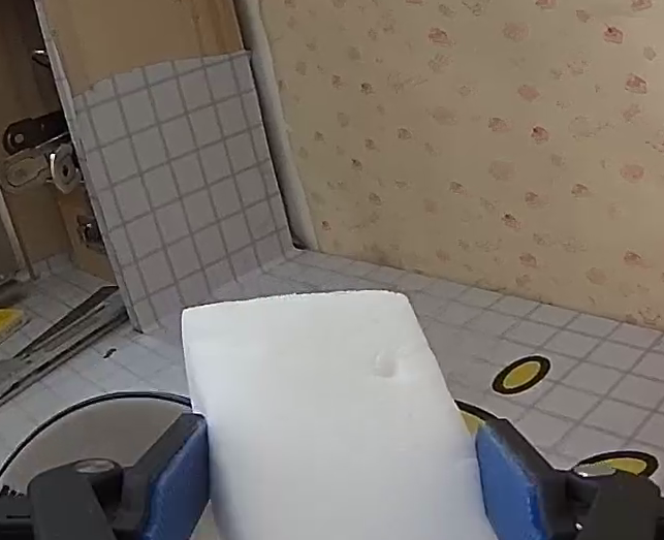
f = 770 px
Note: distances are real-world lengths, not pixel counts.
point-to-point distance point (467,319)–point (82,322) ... 263 mm
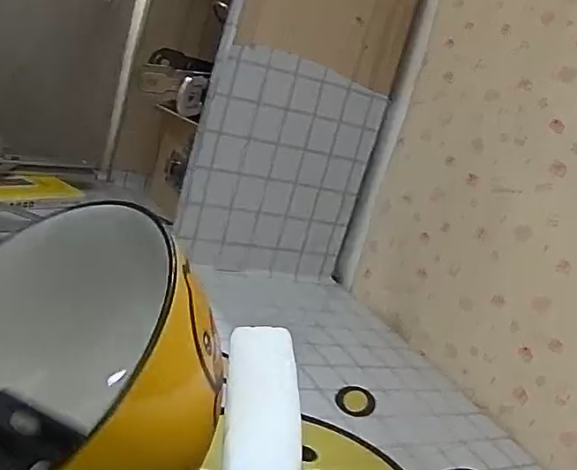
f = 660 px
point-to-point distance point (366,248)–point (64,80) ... 316 mm
